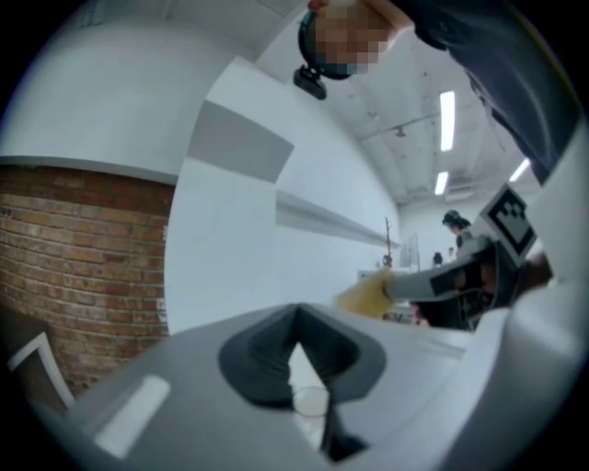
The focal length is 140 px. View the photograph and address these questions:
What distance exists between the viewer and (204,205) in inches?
16.76

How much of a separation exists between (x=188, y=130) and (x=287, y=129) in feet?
1.420

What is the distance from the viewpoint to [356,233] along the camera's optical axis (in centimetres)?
170.7

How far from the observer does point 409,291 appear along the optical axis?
11.0cm

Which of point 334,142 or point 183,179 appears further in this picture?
point 334,142

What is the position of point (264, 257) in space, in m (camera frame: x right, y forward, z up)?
(-0.127, 0.561, -0.092)

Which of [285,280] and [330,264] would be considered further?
[330,264]

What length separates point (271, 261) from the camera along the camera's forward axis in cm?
58.0

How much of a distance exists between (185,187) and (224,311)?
1.487 ft

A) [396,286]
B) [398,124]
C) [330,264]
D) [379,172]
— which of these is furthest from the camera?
[379,172]

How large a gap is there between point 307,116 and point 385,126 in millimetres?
1902

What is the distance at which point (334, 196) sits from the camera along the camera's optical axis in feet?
3.663

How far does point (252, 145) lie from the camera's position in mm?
473

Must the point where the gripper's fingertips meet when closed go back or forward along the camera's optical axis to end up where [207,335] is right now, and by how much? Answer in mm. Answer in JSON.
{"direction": "back", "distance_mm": 58}

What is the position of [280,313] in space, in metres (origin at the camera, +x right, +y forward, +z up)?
(-0.012, 0.100, -0.061)

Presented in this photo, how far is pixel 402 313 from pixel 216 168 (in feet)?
4.742

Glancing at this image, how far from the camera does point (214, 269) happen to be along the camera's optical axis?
1.410 feet

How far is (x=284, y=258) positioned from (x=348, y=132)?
2.184 meters

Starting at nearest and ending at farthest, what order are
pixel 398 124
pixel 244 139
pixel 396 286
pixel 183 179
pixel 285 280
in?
pixel 396 286, pixel 183 179, pixel 244 139, pixel 285 280, pixel 398 124

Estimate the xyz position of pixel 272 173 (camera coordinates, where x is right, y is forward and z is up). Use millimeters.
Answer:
(-103, 601, 283)

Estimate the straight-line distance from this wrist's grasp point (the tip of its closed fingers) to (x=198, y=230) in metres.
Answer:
0.448

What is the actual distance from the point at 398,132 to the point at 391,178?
1942 millimetres

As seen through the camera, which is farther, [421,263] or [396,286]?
[421,263]

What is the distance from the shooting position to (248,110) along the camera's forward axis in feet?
1.294

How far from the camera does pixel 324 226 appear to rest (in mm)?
1218

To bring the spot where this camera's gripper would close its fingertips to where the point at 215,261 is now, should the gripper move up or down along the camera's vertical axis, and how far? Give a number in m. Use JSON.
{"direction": "down", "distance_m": 0.039}

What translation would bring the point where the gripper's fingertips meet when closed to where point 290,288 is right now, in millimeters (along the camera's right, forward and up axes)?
(-41, 766, -298)
